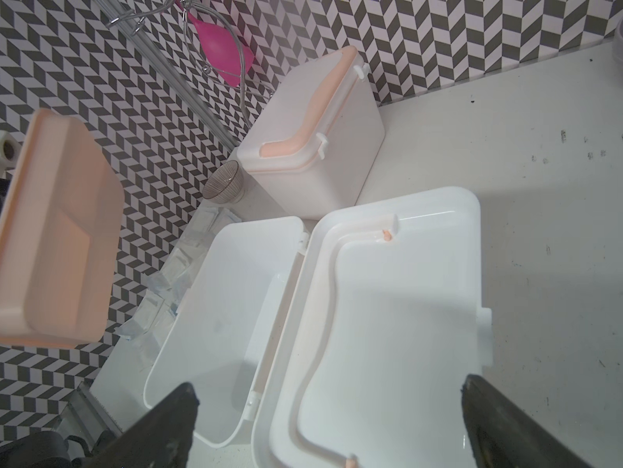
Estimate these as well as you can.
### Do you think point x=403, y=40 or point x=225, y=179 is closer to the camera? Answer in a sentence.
Pretty sure it's point x=403, y=40.

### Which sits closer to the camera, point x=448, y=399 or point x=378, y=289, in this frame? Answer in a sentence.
It looks like point x=448, y=399 is nearer.

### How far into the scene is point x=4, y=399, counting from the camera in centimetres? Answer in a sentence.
I'd estimate 48.3 centimeters.

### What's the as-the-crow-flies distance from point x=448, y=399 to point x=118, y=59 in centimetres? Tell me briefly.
Looks like 87.7 centimeters.

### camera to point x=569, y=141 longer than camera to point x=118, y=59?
No.

